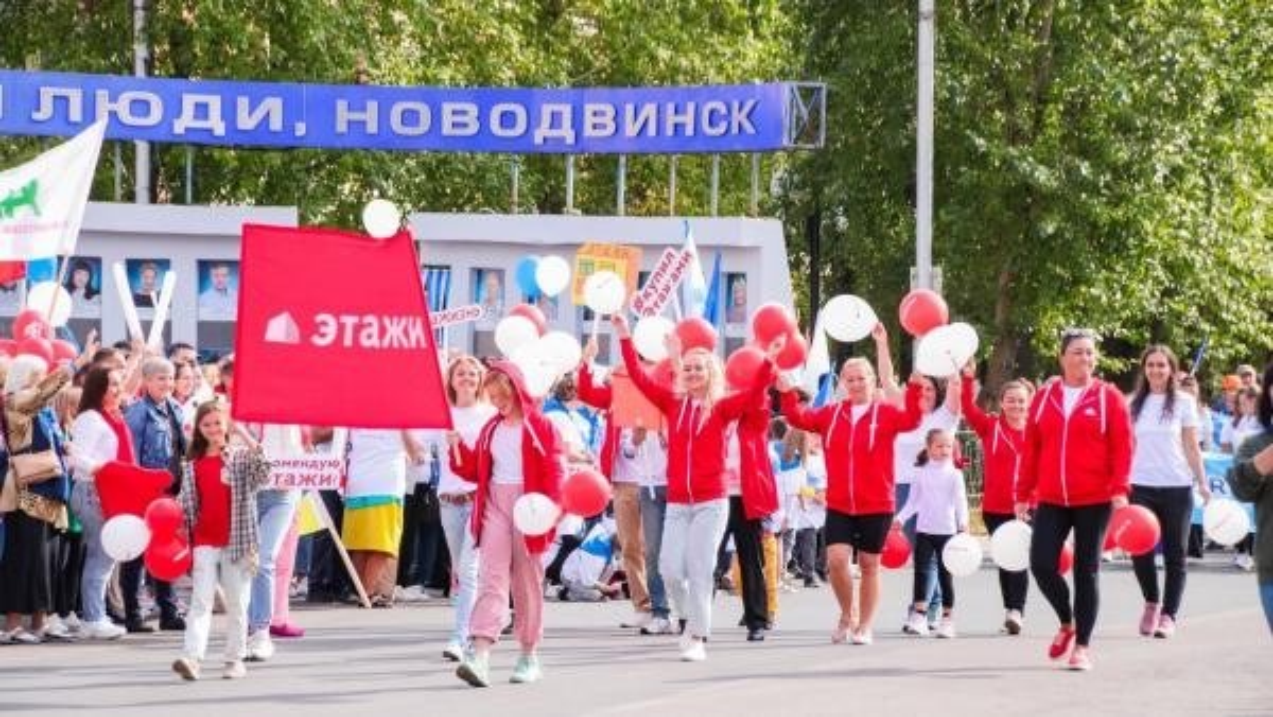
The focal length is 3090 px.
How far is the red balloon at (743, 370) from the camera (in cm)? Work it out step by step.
Edge pixels: (744, 345), (744, 389)
Actual span ≈ 24.5 cm
Span in the image = 389 - 345 = 44 px
Depth = focal length × actual span / span in the image = 3090 × 24.5 / 44 = 1720.6 cm
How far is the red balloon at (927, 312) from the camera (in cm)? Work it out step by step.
Edge pixels: (898, 312), (949, 312)
Actual span ≈ 28.8 cm
Span in the image = 949 - 898 = 51 px
Depth = focal length × actual span / span in the image = 3090 × 28.8 / 51 = 1744.9 cm
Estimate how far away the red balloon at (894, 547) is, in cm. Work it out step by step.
Edge pixels: (897, 525), (884, 568)
Actual span ≈ 27.9 cm
Span in the image = √((897 - 884)² + (568 - 525)²) = 45 px
Depth = focal length × actual span / span in the image = 3090 × 27.9 / 45 = 1915.8 cm
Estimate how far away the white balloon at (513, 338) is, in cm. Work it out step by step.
Edge pixels: (496, 347), (533, 323)
Actual span ≈ 24.9 cm
Span in the image = √((533 - 496)² + (347 - 323)²) = 44 px
Depth = focal length × actual span / span in the image = 3090 × 24.9 / 44 = 1748.7 cm
